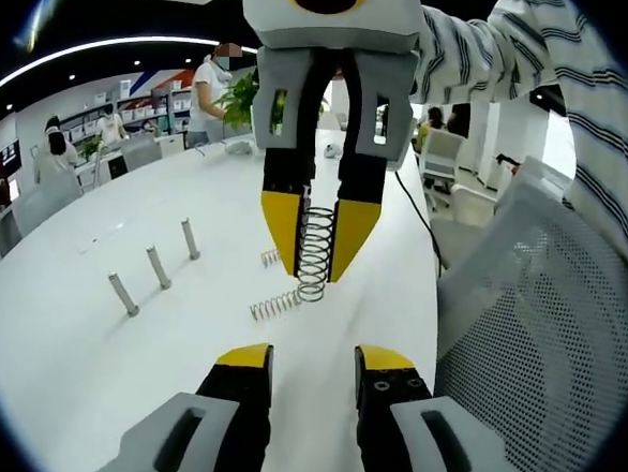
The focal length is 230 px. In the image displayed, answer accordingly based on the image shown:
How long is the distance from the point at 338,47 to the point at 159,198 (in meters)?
0.559

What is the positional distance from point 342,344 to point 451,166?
2.578 meters

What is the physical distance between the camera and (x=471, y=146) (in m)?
3.813

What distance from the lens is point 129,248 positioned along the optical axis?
29.2 centimetres

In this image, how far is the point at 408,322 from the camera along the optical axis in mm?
205

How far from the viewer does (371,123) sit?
3.80 inches

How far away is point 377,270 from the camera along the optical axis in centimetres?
27.6

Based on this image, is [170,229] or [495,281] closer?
[495,281]

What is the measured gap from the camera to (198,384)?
0.458 ft

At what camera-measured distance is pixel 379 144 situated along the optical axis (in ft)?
0.322

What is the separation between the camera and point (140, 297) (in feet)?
0.688

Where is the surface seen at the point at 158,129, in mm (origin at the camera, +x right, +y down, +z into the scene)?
(-2810, -1939, 3047)

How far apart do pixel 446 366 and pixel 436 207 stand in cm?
272.5

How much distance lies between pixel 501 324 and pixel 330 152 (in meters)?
0.767

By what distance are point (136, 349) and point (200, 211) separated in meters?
0.301

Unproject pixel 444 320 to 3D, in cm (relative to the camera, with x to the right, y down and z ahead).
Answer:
(15.9, 10.2, 23.1)

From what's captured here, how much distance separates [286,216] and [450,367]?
220mm

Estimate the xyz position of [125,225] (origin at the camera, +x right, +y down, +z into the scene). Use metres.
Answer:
(-0.397, -0.025, 0.358)

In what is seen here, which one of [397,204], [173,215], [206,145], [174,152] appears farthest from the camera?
[174,152]

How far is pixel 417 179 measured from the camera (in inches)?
25.72

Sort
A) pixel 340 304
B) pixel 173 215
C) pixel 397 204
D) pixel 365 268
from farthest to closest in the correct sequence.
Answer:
pixel 397 204, pixel 173 215, pixel 365 268, pixel 340 304

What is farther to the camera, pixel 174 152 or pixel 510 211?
pixel 174 152

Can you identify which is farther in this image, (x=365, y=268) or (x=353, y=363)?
(x=365, y=268)
